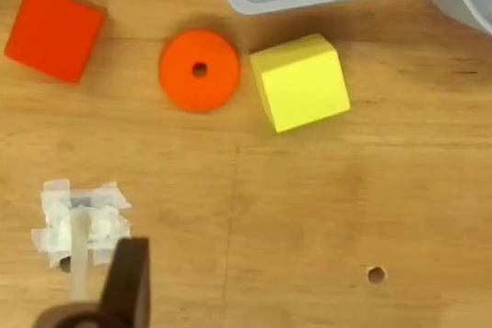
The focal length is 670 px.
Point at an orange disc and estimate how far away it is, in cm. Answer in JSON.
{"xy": [201, 72], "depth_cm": 30.9}
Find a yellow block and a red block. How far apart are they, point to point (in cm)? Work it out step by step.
Yellow block: at (300, 83), depth: about 28.9 cm
Red block: at (54, 32), depth: about 27.4 cm
Gap across the image: about 10.4 cm
Depth gap = 28.9 - 27.4 = 1.5 cm
Total distance = sqrt(gap across the image^2 + depth gap^2) = sqrt(10.4^2 + 1.5^2) = 10.5 cm
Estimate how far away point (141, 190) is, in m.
0.328
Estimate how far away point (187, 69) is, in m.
0.301
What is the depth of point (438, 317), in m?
0.362
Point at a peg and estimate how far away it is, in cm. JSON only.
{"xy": [79, 241], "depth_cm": 32.9}
